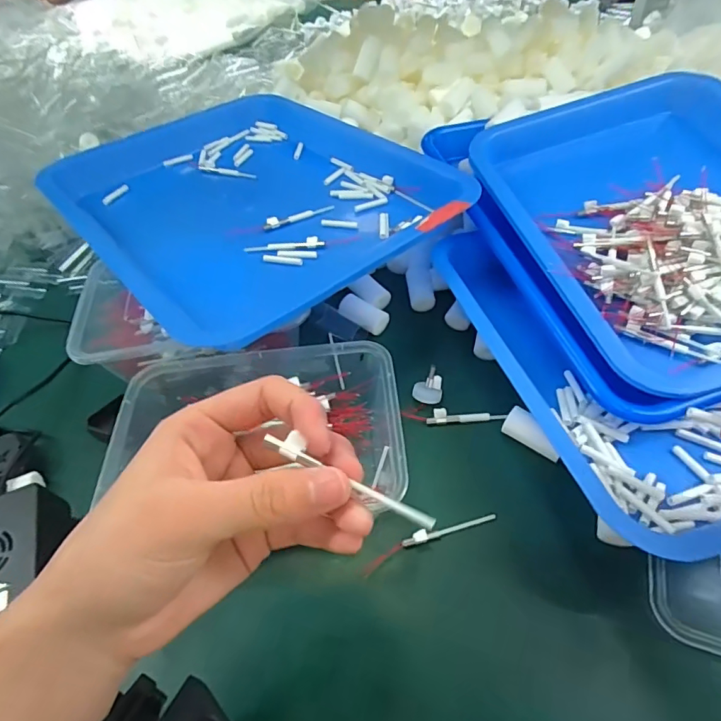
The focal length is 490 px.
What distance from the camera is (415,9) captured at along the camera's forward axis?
755 mm

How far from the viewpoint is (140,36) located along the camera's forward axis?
789 mm

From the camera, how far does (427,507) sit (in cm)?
31.3

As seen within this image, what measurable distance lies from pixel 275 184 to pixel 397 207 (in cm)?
12.5

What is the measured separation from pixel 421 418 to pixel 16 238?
42.8cm

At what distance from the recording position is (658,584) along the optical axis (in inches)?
10.57

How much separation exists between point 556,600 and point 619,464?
8.7cm

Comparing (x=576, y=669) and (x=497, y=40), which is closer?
(x=576, y=669)

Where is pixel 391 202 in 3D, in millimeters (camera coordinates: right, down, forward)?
(26, -136, 420)

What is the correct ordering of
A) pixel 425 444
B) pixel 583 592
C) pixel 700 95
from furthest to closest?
1. pixel 700 95
2. pixel 425 444
3. pixel 583 592

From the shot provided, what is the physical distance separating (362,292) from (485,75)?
28.4 centimetres

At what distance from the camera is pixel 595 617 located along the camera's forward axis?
0.273 m

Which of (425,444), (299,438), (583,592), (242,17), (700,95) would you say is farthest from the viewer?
(242,17)

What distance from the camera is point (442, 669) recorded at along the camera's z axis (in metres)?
0.275

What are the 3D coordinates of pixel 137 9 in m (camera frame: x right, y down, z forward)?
(-0.371, -0.585, 0.812)

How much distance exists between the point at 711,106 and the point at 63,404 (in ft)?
1.902

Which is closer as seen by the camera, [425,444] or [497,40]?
[425,444]

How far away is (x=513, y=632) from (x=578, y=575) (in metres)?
0.050

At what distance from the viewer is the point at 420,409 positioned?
1.170ft

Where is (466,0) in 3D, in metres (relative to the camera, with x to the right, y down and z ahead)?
(0.170, -0.576, 0.781)

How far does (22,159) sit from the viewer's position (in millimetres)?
522

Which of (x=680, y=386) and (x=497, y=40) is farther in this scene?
(x=497, y=40)

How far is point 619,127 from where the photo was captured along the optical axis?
1.410ft
